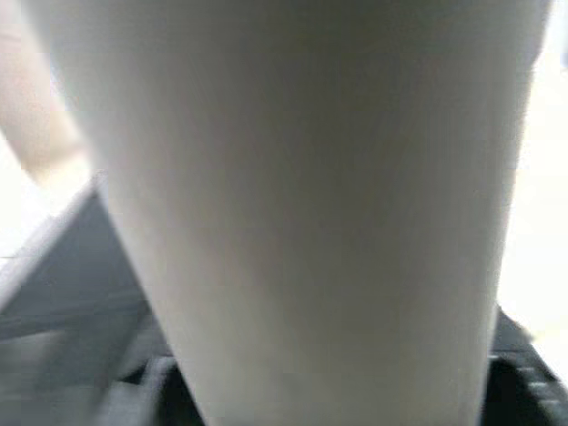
Q1. Range to the spot at pixel (278, 295) in millimetres? No need to be exact.
A1. 48 mm

Q2. what is distance between the spot at pixel (101, 49) and the spot at pixel (457, 76)
Answer in millimetres. No need to be exact.
A2. 38 mm

Q3. The spot at pixel (101, 49) — depth in millimetres? No need to be exact.
A3. 40 mm

Q4. How much distance lies between the spot at pixel (113, 35) and the spot at pixel (219, 207), point to point in millimetres? No need to be exact.
A4. 21 mm

